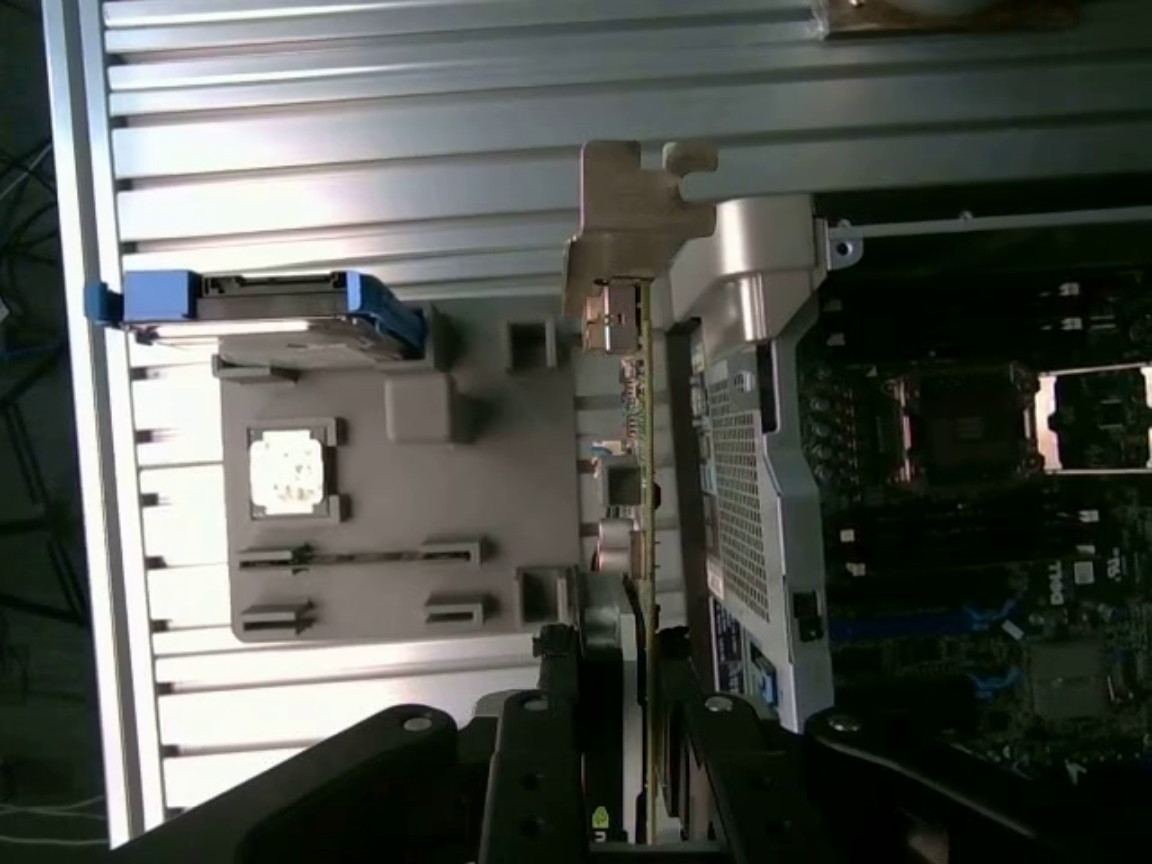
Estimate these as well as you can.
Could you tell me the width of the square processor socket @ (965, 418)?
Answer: 8.1 cm
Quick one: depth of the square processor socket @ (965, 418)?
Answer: 42.9 cm.
